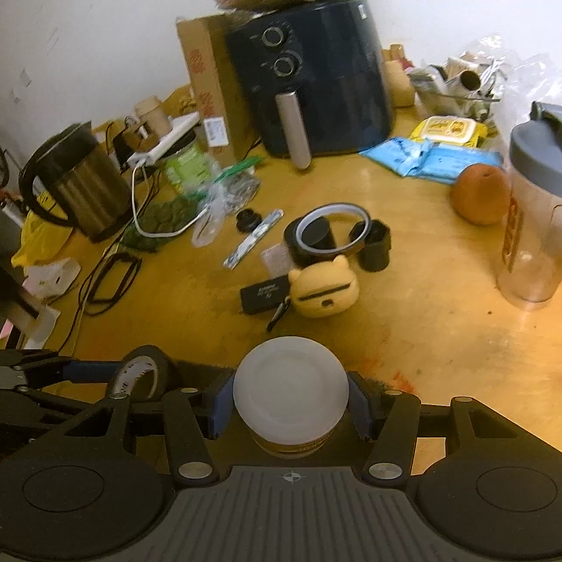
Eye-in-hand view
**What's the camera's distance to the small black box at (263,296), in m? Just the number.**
0.37

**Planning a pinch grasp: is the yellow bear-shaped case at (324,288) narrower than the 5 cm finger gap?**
No

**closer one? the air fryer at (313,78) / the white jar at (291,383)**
white jar

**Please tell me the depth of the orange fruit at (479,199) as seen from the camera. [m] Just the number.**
0.33

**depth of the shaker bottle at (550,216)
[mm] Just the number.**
184

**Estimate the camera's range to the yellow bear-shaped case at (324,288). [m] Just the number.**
0.32

